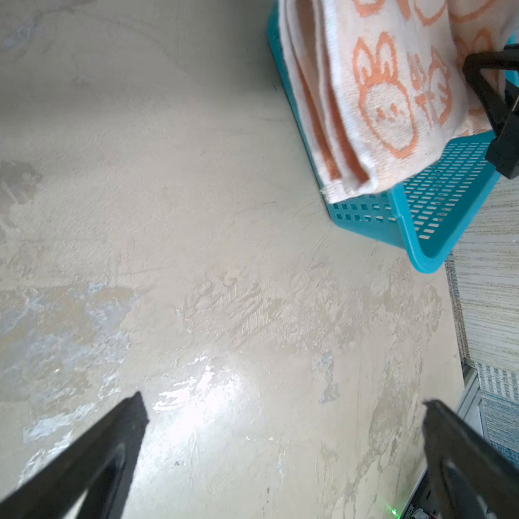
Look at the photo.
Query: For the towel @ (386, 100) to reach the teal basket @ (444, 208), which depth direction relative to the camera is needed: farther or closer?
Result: farther
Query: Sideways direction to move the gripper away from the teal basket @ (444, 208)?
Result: left
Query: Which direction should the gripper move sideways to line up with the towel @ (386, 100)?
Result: right
